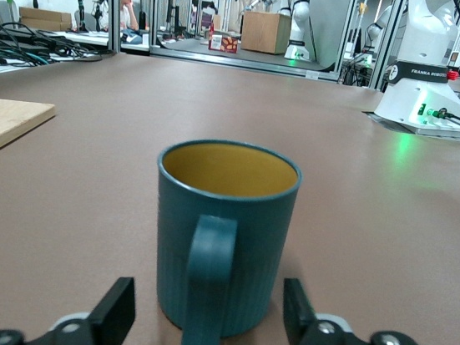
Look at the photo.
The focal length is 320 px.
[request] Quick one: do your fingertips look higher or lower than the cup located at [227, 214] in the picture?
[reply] lower
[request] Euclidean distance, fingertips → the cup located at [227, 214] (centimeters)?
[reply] 4.6
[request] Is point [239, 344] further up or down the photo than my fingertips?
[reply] down
